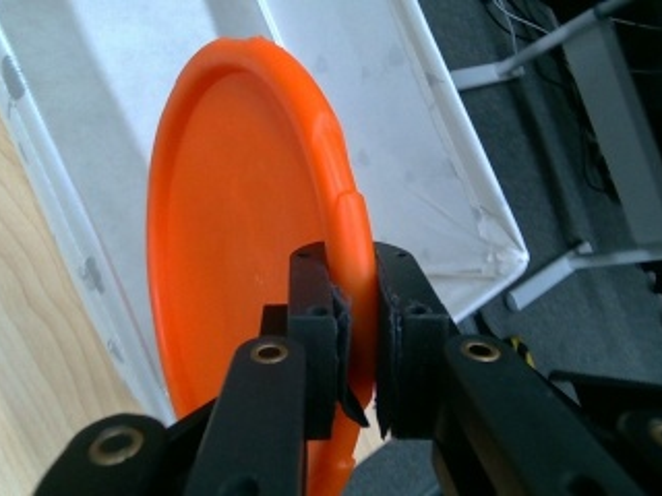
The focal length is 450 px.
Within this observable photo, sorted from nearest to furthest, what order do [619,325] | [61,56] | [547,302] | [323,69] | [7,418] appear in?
[7,418], [61,56], [323,69], [547,302], [619,325]

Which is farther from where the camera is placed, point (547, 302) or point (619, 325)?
point (619, 325)

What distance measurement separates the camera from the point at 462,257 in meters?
0.39

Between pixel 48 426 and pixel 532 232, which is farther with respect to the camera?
pixel 532 232

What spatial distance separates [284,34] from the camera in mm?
476

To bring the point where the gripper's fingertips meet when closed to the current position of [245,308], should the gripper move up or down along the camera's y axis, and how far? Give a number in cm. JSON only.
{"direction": "down", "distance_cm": 2.0}

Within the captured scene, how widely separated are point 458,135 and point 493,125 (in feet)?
4.77

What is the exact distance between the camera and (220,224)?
0.20 meters

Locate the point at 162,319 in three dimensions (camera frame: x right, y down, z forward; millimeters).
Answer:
(-94, 40, 247)

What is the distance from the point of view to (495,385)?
0.06m

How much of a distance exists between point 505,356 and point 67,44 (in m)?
0.45

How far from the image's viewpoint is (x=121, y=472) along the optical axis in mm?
51

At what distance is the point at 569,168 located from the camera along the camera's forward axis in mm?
1849

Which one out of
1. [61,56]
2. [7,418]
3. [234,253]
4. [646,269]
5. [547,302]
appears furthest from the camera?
[646,269]

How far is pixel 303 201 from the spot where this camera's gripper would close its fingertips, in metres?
0.05

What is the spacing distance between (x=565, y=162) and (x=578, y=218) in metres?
0.23

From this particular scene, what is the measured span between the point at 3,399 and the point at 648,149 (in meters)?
1.69

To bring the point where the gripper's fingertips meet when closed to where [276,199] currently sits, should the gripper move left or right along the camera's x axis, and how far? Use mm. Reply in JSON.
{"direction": "left", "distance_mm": 25}

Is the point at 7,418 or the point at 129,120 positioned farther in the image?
the point at 129,120

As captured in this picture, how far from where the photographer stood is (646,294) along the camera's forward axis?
200.1cm

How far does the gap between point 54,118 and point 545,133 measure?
5.992 ft

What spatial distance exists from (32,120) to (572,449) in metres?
0.23

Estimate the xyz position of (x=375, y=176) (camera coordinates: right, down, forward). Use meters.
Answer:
(0.044, -0.071, 0.450)

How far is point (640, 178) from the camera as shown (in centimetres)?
145.0

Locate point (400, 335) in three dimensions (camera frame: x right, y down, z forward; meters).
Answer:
(0.012, 0.015, 0.077)

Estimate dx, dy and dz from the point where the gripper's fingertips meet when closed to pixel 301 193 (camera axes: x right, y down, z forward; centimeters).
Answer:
(-1.4, -2.5, 3.8)

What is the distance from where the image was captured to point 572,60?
1.48 m
